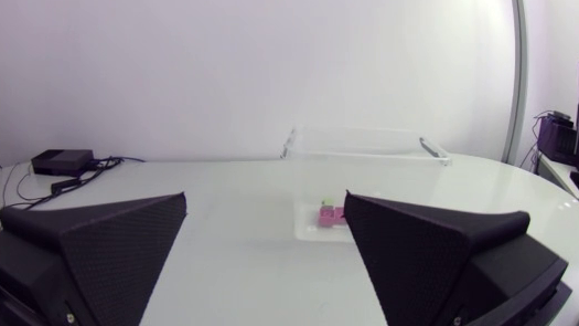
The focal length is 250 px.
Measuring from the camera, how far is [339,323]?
0.28 meters

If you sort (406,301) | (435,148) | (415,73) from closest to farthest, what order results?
(406,301), (435,148), (415,73)

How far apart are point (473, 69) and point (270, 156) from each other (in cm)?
100.1

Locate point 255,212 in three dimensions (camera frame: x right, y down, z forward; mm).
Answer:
(-72, 108, 528)

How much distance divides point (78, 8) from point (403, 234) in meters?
1.00

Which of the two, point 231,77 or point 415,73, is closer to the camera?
point 231,77

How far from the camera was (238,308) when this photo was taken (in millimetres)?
296

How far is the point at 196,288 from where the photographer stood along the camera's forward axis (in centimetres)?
31.8

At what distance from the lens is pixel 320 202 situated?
1.341ft

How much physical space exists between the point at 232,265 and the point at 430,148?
42.4 cm

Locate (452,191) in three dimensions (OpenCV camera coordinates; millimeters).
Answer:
(476, 96, 615)

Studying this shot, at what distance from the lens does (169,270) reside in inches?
13.50

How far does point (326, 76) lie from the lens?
761 millimetres

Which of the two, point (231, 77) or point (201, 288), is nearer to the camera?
point (201, 288)

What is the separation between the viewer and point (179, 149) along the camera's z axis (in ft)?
2.49

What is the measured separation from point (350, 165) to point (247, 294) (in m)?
0.24

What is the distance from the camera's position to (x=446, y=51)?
31.71 inches

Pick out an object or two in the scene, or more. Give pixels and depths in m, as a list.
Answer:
- green brick (324, 202): 0.408 m
- container (364, 145): 0.526 m
